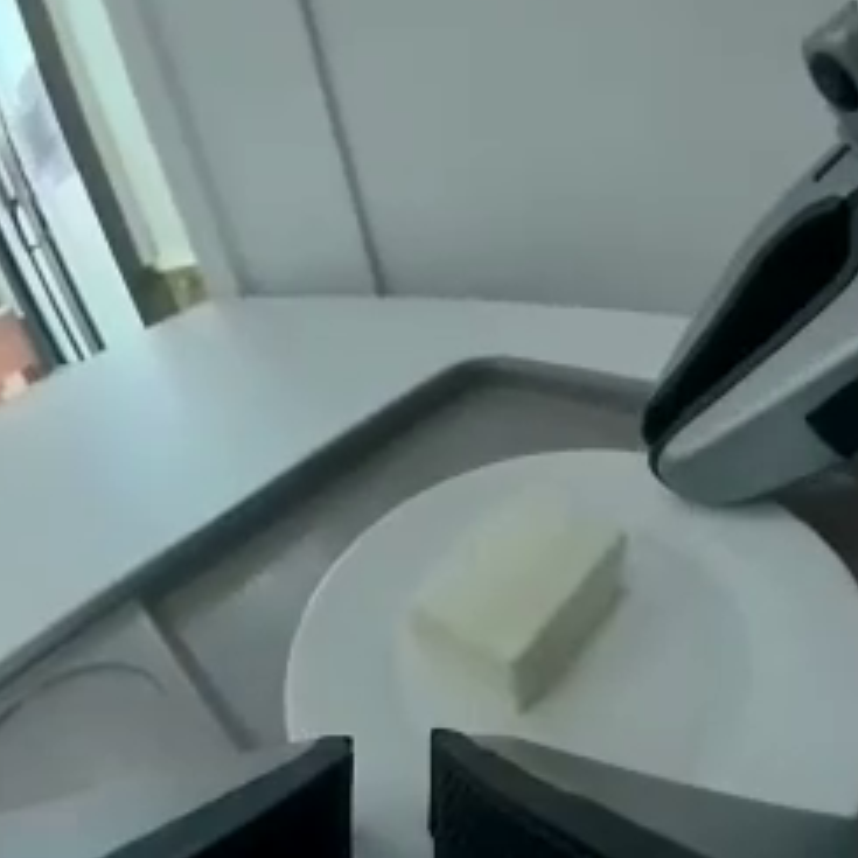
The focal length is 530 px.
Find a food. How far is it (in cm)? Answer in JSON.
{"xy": [523, 590], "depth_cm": 13.5}
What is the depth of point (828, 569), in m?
0.125
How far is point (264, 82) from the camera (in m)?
0.583
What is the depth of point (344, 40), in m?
0.482
